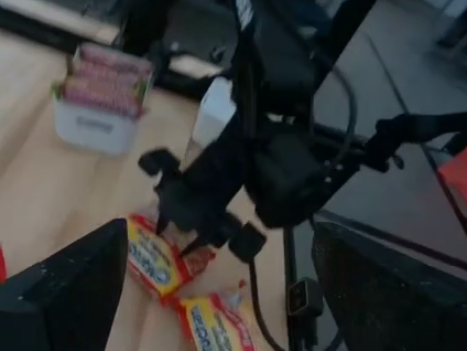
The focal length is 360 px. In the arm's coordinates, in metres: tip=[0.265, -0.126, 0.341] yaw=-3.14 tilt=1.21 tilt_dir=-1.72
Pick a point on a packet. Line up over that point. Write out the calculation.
Packet: pixel (216, 316)
Where the gripper would land: below the picture
Error right in the picture ≈ 0.140 m
Error up in the picture ≈ 0.139 m
Picture right, in the arm's axes = (cos(yaw), sin(yaw)) = (cos(-3.14), sin(-3.14)) = (-1.000, -0.002)
Picture up, in the arm's axes = (-sin(yaw), cos(yaw)) = (0.002, -1.000)
Move = error right · picture right + error up · picture up = 0.140 · (-1.000, -0.002) + 0.139 · (0.002, -1.000) = (-0.140, -0.139) m
New position = tip + move = (0.265, -0.126) + (-0.140, -0.139) = (0.125, -0.265) m
Distance to move = √((-0.140)² + (-0.139)²) = 0.197 m
Lined up before the move (within 0.02 m)? 0.197 ≥ 0.02, so no
